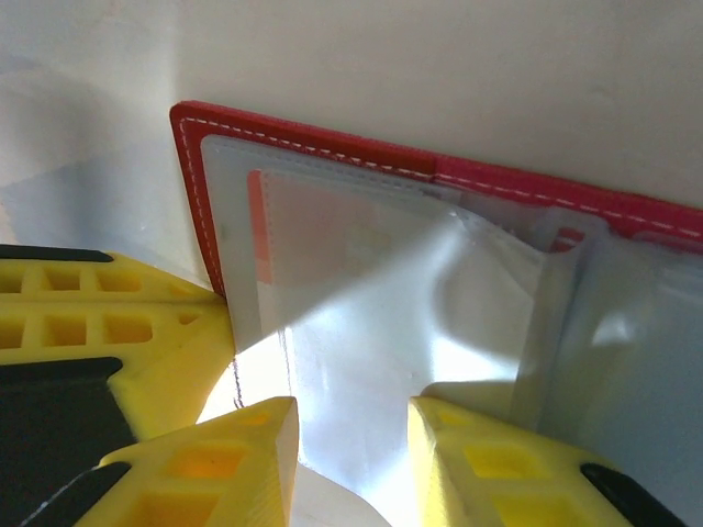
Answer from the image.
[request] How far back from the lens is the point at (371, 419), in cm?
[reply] approximately 10.3 cm
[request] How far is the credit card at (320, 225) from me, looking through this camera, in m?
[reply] approximately 0.084 m
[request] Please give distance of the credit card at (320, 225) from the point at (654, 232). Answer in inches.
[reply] approximately 2.1 in
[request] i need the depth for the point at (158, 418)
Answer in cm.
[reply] approximately 9.3 cm
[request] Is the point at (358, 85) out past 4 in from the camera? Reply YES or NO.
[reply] NO
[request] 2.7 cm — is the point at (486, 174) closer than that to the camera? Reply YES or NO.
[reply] NO
